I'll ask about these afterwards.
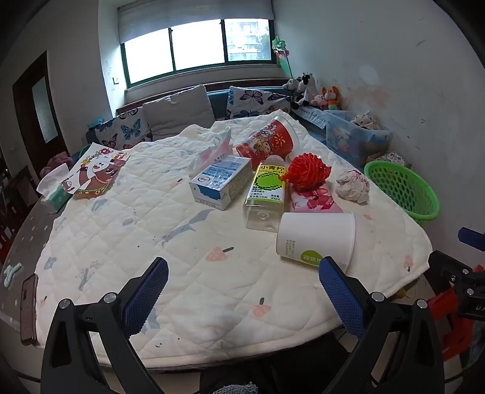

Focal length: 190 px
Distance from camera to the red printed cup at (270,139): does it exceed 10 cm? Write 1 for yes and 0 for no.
1
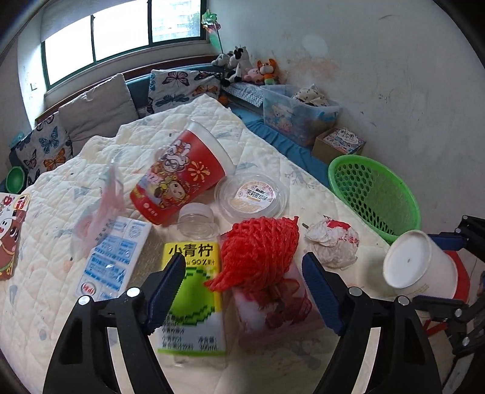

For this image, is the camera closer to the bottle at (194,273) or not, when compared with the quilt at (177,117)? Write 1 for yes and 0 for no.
1
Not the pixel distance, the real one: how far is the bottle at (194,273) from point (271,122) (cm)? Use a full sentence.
The distance of the bottle at (194,273) from point (271,122) is about 108.2 cm.
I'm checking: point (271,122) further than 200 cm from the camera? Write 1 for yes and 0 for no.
0
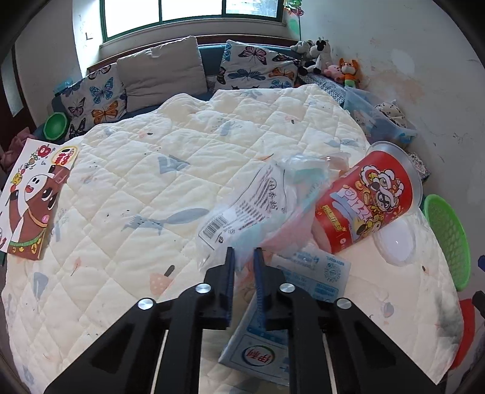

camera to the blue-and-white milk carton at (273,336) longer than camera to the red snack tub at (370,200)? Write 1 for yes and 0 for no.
0
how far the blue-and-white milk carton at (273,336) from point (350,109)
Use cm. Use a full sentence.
The segment joining the blue-and-white milk carton at (273,336) and point (350,109) has a length of 112.4 cm.
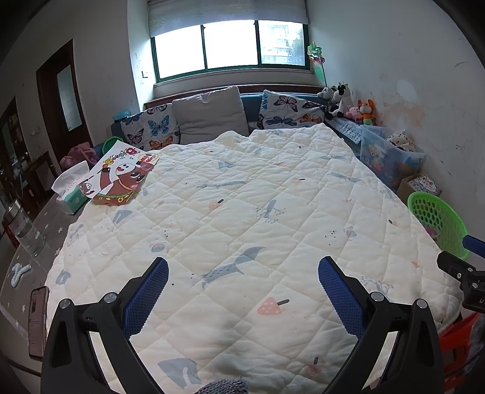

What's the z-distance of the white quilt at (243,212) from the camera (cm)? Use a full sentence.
The white quilt at (243,212) is at a depth of 31.9 cm.
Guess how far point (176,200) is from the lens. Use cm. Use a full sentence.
From the viewpoint of this photo, point (176,200) is 36.3 cm away.
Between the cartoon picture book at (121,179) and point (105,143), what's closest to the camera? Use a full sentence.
From the camera's viewpoint, the closer of the cartoon picture book at (121,179) and point (105,143) is the cartoon picture book at (121,179).
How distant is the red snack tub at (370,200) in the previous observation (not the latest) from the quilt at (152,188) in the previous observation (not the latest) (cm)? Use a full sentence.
The distance of the quilt at (152,188) in the previous observation (not the latest) from the red snack tub at (370,200) in the previous observation (not the latest) is about 23.7 cm.
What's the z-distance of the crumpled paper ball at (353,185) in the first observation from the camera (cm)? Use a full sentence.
Looking through the camera, the crumpled paper ball at (353,185) in the first observation is about 26.7 cm away.
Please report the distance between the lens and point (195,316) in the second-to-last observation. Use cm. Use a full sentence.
The range from the camera to point (195,316) in the second-to-last observation is 6.1 cm.
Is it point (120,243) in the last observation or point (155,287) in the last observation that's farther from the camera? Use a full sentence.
Of the two, point (120,243) in the last observation and point (155,287) in the last observation, the farther is point (120,243) in the last observation.
